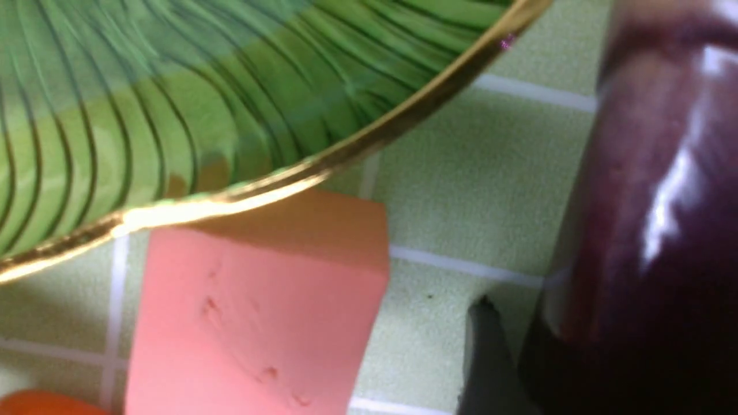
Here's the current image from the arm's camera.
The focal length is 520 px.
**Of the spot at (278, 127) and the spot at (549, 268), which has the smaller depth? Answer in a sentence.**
The nearer to the camera, of the spot at (278, 127) and the spot at (549, 268), is the spot at (278, 127).

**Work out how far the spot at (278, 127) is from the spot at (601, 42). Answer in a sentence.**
The distance of the spot at (278, 127) from the spot at (601, 42) is about 6.9cm.

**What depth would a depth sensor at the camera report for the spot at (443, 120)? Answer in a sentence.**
The distance between the lens and the spot at (443, 120) is 10.8cm.

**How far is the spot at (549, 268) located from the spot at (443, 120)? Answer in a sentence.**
The estimated distance from the spot at (443, 120) to the spot at (549, 268) is 3.8cm.

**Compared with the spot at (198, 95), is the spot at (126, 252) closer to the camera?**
No

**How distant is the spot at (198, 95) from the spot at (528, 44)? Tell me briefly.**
Straight-line distance, the spot at (528, 44) to the spot at (198, 95): 6.4cm.

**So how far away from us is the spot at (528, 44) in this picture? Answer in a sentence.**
Seen from the camera, the spot at (528, 44) lies at a depth of 10.5cm.

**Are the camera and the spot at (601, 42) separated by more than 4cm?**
Yes

